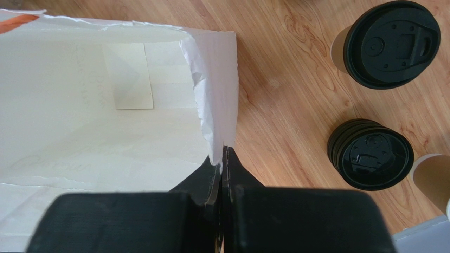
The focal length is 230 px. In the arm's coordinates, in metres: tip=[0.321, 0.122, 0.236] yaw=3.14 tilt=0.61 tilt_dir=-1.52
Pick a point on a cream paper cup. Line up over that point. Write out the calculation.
Cream paper cup: at (434, 179)
Going straight down, the gripper lands at: (228, 99)
Gap right in the image ≈ 0.289 m
Gap up in the image ≈ -0.106 m
Image right, in the arm's axes = (cos(yaw), sin(yaw)) = (cos(3.14), sin(3.14)) = (-1.000, 0.002)
Image up, in the arm's axes = (-sin(yaw), cos(yaw)) = (-0.002, -1.000)
Move = gap right · image right + gap up · image up = 0.289 · (-1.000, 0.002) + (-0.106) · (-0.002, -1.000) = (-0.289, 0.107) m
New position = tip + move = (0.321, 0.122) + (-0.289, 0.107) = (0.032, 0.229) m
Length of the move = √((-0.289)² + 0.107²) = 0.308 m
Lined up to begin with (within 0.02 m)? 0.308 ≥ 0.02, so no
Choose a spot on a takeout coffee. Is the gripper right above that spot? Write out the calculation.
Takeout coffee: at (391, 45)
Going straight down, the gripper lands at: (228, 99)
Gap right in the image ≈ 0.168 m
Gap up in the image ≈ 0.071 m
Image right, in the arm's axes = (cos(yaw), sin(yaw)) = (cos(3.14), sin(3.14)) = (-1.000, 0.002)
Image up, in the arm's axes = (-sin(yaw), cos(yaw)) = (-0.002, -1.000)
Move = gap right · image right + gap up · image up = 0.168 · (-1.000, 0.002) + 0.071 · (-0.002, -1.000) = (-0.168, -0.071) m
New position = tip + move = (0.321, 0.122) + (-0.168, -0.071) = (0.153, 0.051) m
Length of the move = √((-0.168)² + (-0.071)²) = 0.182 m
Lined up (within 0.02 m)? 0.182 ≥ 0.02, so no
